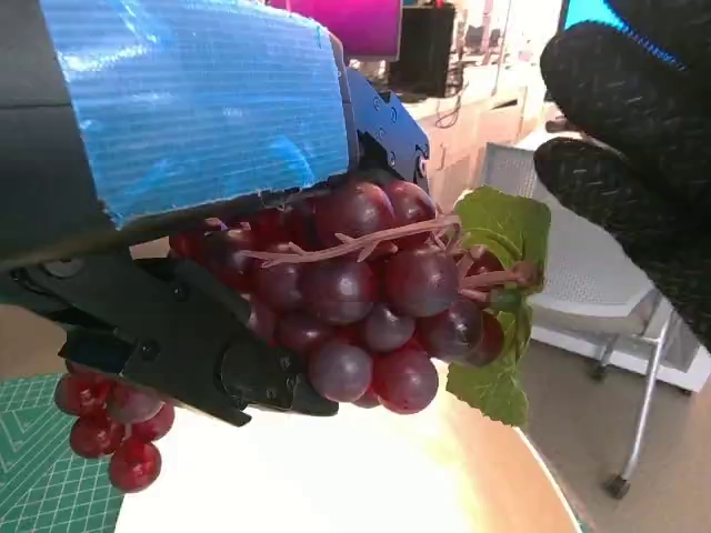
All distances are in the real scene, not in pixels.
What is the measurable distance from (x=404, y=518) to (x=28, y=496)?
248 mm

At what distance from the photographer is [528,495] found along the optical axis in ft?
0.869

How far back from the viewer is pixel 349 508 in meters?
0.284

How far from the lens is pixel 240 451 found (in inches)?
11.67

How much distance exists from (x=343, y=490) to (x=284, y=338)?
0.237m

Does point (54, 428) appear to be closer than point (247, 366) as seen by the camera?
No

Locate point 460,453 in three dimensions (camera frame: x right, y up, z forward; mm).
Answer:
(78, -135, 318)

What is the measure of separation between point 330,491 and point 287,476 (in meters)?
0.032

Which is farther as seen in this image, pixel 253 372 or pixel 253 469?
pixel 253 469

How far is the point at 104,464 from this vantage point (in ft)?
1.015

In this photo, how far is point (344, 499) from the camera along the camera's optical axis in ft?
0.951

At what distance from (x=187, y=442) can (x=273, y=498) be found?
0.069m

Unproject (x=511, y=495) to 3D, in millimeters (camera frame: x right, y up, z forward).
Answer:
(100, -144, 275)

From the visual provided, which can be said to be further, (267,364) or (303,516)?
(303,516)

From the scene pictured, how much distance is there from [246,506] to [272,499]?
1.8 cm

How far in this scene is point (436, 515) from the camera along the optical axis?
28.2 centimetres

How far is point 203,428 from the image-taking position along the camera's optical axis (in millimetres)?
281

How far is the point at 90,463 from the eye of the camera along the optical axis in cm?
31.0

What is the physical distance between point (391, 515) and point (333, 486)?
43 mm

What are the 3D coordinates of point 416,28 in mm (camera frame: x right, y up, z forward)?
(269, 1045, 1874)

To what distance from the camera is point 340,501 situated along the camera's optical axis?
28.8 centimetres
